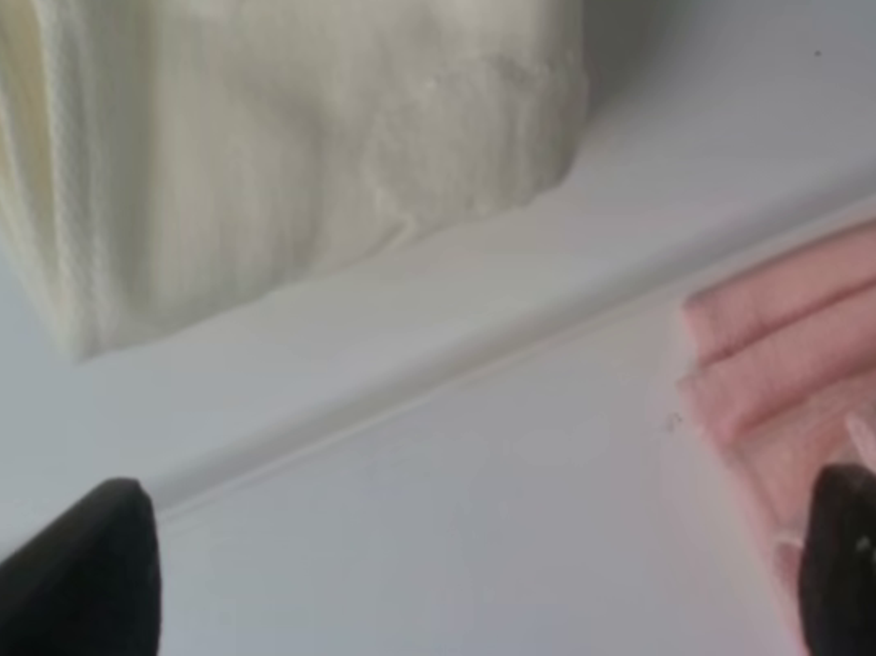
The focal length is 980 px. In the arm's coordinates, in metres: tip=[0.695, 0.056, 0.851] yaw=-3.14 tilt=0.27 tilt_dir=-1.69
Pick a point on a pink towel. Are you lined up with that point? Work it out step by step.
Pink towel: pixel (795, 285)
Where the gripper would land: (437, 336)
Gap right in the picture ≈ 0.083 m
Gap up in the picture ≈ 0.012 m
Picture right, in the arm's axes = (cos(yaw), sin(yaw)) = (cos(-3.14), sin(-3.14)) = (-1.000, -0.002)
Picture up, in the arm's axes = (-sin(yaw), cos(yaw)) = (0.002, -1.000)
Move = gap right × picture right + gap up × picture up = 0.083 × (-1.000, -0.002) + 0.012 × (0.002, -1.000) = (-0.083, -0.012) m
New position = tip + move = (0.695, 0.056) + (-0.083, -0.012) = (0.612, 0.044) m
Distance to move = √((-0.083)² + (-0.012)²) = 0.084 m
Lined up (within 0.02 m)? 0.084 ≥ 0.02, so no
